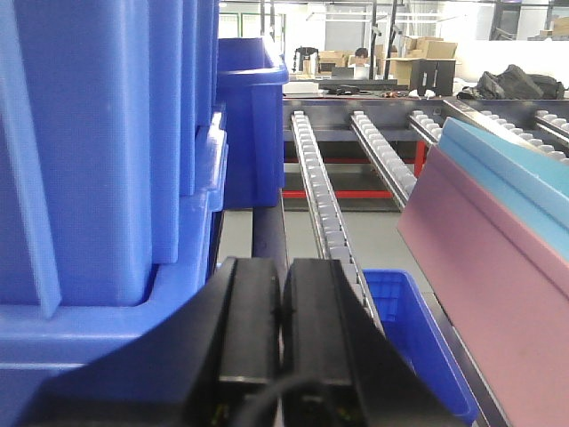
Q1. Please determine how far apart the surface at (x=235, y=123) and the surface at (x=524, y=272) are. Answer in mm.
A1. 332 mm

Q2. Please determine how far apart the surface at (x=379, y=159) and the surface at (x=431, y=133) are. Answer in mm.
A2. 180 mm

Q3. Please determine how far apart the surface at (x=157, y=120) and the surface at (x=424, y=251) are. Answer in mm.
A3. 293 mm

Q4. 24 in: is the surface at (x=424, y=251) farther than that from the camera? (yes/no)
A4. No

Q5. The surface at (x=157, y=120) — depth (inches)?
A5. 8.0 in

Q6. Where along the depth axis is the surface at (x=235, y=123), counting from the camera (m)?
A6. 0.509 m

